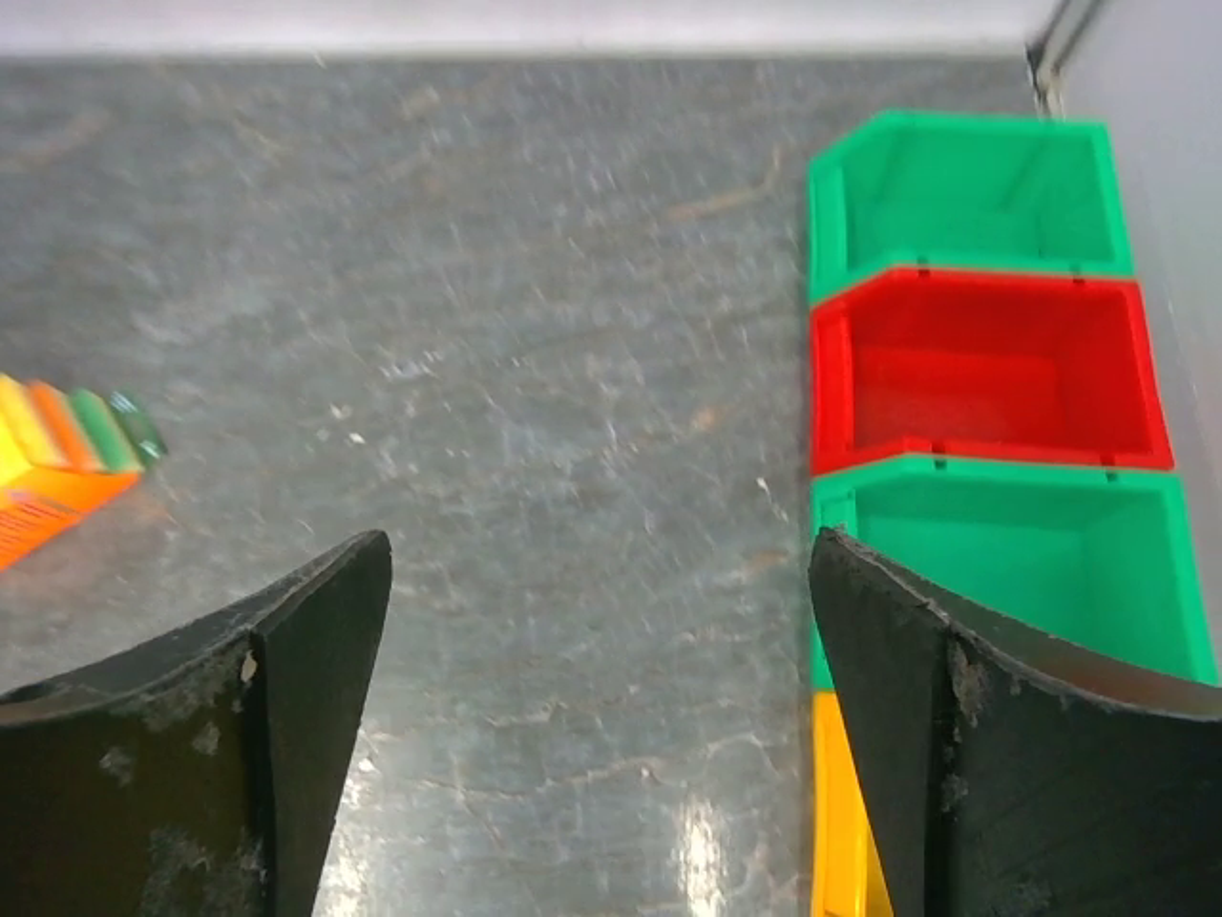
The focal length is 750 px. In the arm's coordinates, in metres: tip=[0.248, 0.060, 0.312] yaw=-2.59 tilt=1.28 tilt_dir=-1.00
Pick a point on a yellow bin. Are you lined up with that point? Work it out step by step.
Yellow bin: at (850, 889)
Where the gripper would land if it went straight down: (625, 694)
Error right in the picture ~ 0.106 m
Error up in the picture ~ -0.095 m
Picture right, in the arm's axes = (cos(yaw), sin(yaw)) = (cos(-2.59), sin(-2.59)) = (-0.852, -0.524)
Picture up, in the arm's axes = (-sin(yaw), cos(yaw)) = (0.524, -0.852)
Move = error right * picture right + error up * picture up = 0.106 * (-0.852, -0.524) + (-0.095) * (0.524, -0.852) = (-0.140, 0.025) m
Target = tip + move = (0.248, 0.060) + (-0.140, 0.025) = (0.108, 0.085) m
Distance to move = sqrt((-0.140)**2 + 0.025**2) = 0.142 m
Lined up (within 0.02 m)? 0.142 >= 0.02, so no
